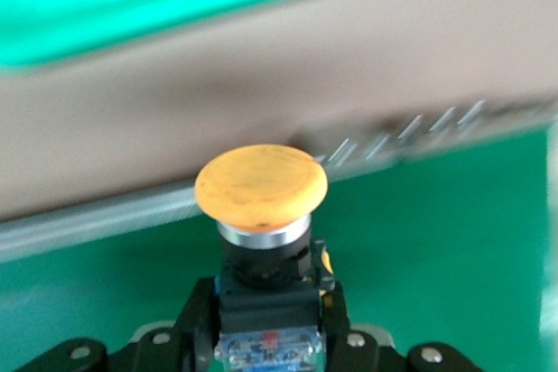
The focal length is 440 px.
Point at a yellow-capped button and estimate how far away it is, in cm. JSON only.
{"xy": [257, 188], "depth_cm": 13.2}
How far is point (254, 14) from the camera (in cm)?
22.3
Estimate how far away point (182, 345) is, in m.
0.116
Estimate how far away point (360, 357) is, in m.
0.109
